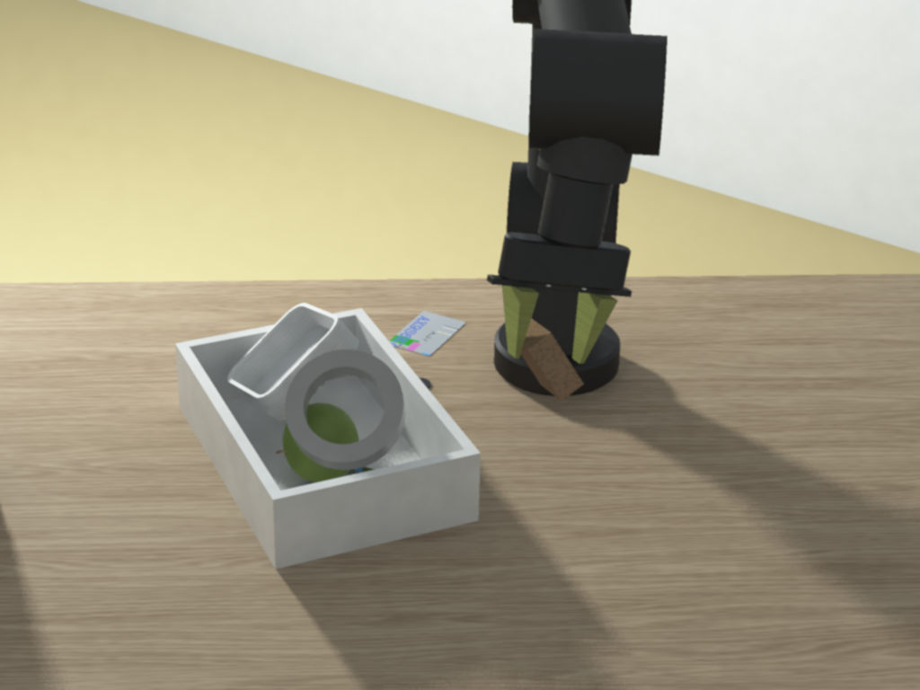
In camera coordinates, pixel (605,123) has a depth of 5.1 ft.
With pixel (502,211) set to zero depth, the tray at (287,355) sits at -7.9 ft.
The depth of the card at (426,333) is 6.8 ft.
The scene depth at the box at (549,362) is 5.4 ft.
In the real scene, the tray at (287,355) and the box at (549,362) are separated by 1.2 ft, point to point.
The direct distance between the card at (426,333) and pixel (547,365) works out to 1.5 ft.
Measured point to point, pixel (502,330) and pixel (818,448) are 1.2 ft apart.
